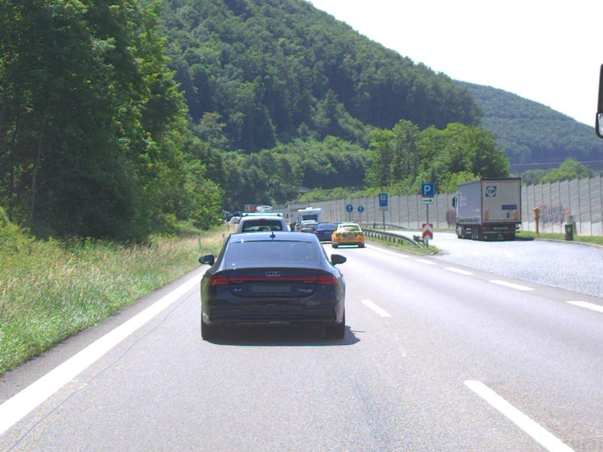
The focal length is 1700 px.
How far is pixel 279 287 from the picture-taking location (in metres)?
20.9

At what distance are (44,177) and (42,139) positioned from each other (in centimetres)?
146

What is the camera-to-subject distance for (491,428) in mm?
12784

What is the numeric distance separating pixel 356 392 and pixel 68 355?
5.17m

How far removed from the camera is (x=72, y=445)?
1144 centimetres

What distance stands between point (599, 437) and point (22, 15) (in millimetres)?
55574

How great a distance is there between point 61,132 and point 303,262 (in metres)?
45.6

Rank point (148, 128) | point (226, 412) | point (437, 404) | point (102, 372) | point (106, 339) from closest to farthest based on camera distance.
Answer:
point (226, 412) → point (437, 404) → point (102, 372) → point (106, 339) → point (148, 128)

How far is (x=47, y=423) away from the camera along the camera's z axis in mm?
12791

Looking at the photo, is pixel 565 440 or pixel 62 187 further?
pixel 62 187

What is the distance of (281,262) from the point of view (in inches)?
824

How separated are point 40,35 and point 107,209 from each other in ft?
23.6

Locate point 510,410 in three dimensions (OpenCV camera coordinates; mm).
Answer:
(1704, 1498, 13934)

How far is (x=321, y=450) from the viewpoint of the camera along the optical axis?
37.3 ft

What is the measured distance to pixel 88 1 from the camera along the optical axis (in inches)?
2583

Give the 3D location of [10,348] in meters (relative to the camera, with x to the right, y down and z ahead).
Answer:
(-2.93, 1.23, 17.00)

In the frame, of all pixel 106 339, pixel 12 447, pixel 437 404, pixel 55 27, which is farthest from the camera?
pixel 55 27

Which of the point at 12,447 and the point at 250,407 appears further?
the point at 250,407

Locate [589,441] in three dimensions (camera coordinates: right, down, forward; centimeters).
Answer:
(203, 151, 1201)

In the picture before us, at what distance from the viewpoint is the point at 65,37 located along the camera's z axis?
65087 millimetres

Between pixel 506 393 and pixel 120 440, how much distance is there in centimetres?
464

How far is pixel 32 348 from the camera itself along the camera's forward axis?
59.7 ft

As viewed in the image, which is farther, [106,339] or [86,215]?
[86,215]
